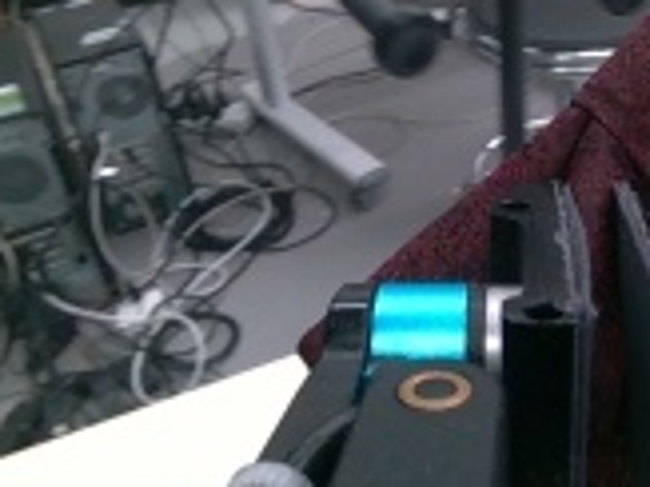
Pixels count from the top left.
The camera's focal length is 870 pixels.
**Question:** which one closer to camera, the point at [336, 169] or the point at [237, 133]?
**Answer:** The point at [336, 169], I think.

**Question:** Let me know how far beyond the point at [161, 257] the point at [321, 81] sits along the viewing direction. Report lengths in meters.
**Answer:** About 0.50 metres further away.

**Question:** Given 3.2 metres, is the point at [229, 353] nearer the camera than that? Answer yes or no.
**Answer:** Yes.

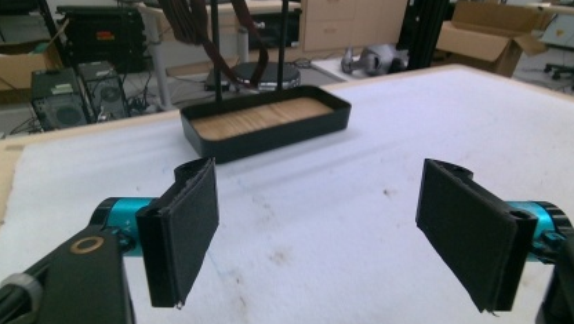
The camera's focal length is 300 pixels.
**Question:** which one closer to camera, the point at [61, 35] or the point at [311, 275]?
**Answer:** The point at [311, 275], I think.

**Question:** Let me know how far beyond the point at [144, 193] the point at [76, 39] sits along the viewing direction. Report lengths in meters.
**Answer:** About 1.98 metres further away.

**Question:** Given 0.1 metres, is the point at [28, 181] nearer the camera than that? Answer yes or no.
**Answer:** No.

